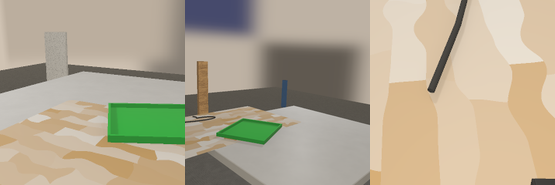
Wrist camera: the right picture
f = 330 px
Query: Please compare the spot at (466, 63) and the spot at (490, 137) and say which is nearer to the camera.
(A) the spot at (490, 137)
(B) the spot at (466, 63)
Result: (A)
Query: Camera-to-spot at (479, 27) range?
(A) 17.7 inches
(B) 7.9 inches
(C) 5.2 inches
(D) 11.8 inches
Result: (D)
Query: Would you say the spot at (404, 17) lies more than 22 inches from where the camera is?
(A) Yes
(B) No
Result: (B)
